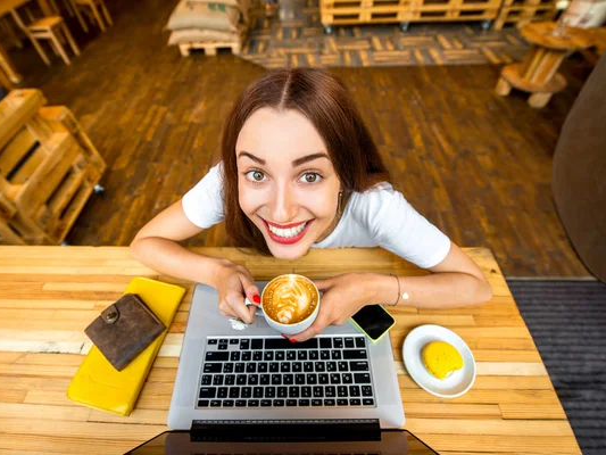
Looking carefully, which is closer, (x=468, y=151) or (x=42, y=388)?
(x=42, y=388)

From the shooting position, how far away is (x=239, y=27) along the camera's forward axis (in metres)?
3.95

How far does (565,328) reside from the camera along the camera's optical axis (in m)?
1.68

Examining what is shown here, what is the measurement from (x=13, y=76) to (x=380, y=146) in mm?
4442

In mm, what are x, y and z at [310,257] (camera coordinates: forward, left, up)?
(925, -23, -90)

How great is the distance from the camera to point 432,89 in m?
3.29

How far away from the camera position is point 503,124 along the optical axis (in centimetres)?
288

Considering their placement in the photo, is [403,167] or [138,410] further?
[403,167]

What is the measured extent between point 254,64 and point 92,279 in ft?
11.9

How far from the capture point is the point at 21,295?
85 centimetres

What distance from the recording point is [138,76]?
12.2ft

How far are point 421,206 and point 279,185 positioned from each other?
5.90 feet

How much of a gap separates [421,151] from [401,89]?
104 centimetres

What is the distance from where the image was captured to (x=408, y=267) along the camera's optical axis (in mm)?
908

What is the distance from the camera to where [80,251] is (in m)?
0.93

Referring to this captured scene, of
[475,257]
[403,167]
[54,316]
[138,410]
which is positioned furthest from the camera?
[403,167]

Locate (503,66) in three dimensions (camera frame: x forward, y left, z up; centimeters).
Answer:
(353, -223, 180)

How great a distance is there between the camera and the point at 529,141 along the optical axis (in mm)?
2713

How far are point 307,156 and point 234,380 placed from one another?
0.52 m

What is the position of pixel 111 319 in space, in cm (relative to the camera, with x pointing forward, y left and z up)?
(73, 46, -22)

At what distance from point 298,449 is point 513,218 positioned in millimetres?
2202

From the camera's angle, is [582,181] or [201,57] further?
[201,57]

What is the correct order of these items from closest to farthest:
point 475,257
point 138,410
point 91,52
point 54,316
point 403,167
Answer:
point 138,410 < point 54,316 < point 475,257 < point 403,167 < point 91,52
